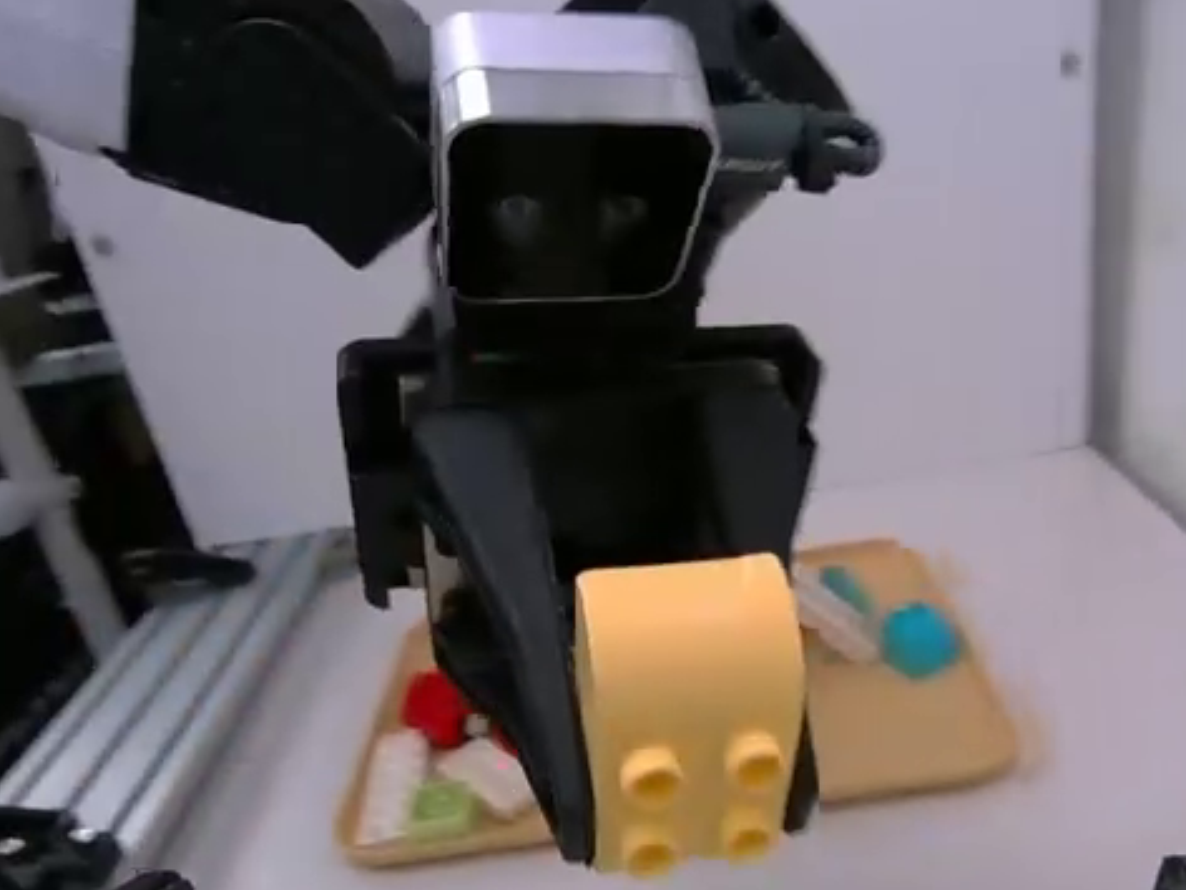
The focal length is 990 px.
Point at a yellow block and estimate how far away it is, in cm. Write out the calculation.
Location: (689, 649)
Opposite edges: (680, 565), (706, 856)
Apparent size = √((706 - 680)² + (856 - 565)²) = 292 px
Physical size ≈ 4.6 cm
Distance = focal length · physical size / apparent size = 990 · 4.6 / 292 = 15.6 cm
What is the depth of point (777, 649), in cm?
14.6
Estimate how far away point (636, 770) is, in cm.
14.3
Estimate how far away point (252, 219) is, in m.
0.763
